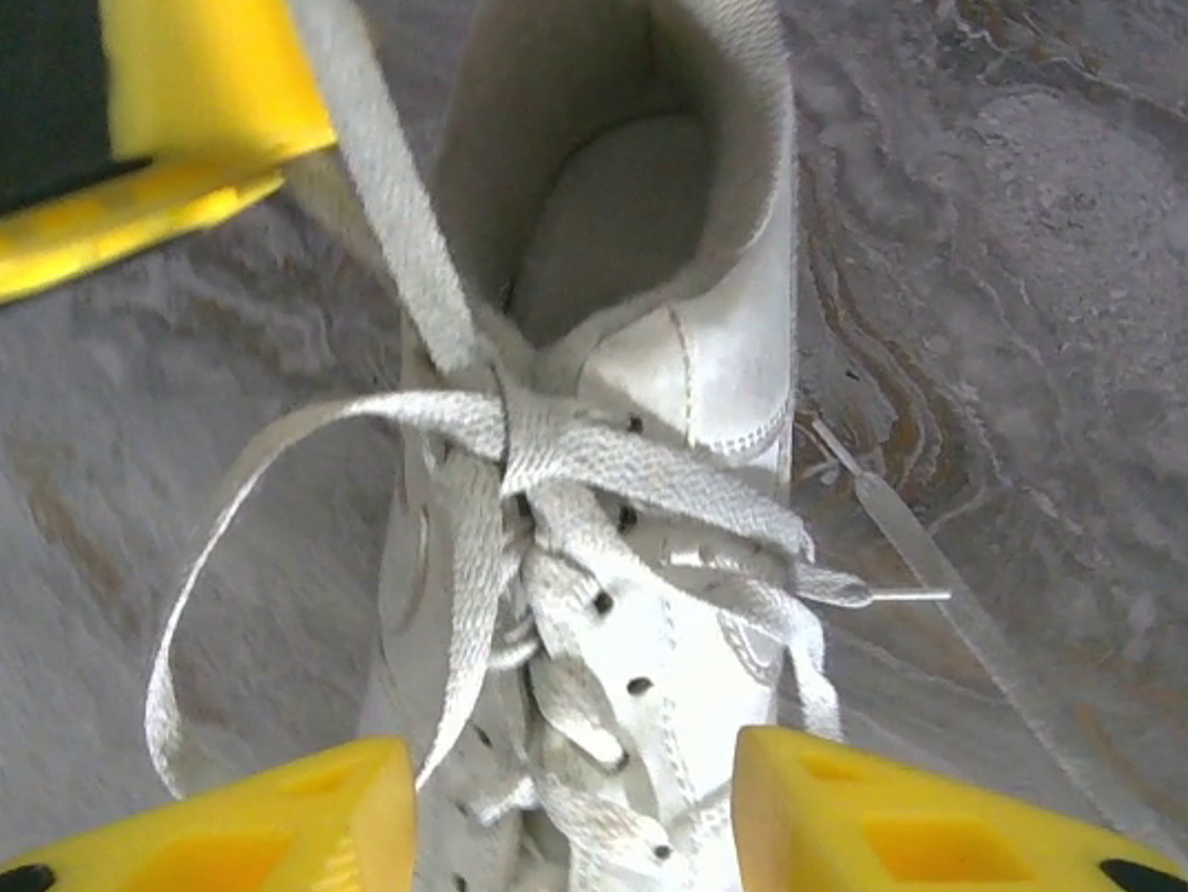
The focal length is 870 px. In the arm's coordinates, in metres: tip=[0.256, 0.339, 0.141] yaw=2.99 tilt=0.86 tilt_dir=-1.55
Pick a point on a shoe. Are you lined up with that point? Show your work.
Shoe: pixel (598, 574)
Where the gripper would land, going straight down: (627, 786)
Error right in the picture ≈ -0.001 m
Error up in the picture ≈ 0.028 m
Picture right, in the arm's axes = (cos(yaw), sin(yaw)) = (cos(2.99), sin(2.99)) = (-0.989, 0.151)
Picture up, in the arm's axes = (-sin(yaw), cos(yaw)) = (-0.151, -0.989)
Move = error right * picture right + error up * picture up = -0.001 * (-0.989, 0.151) + 0.028 * (-0.151, -0.989) = (-0.003, -0.028) m
New position = tip + move = (0.256, 0.339) + (-0.003, -0.028) = (0.253, 0.311) m
Distance to move = sqrt((-0.003)^2 + (-0.028)^2) = 0.028 m
Lined up (within 0.02 m)? 0.028 >= 0.02, so no
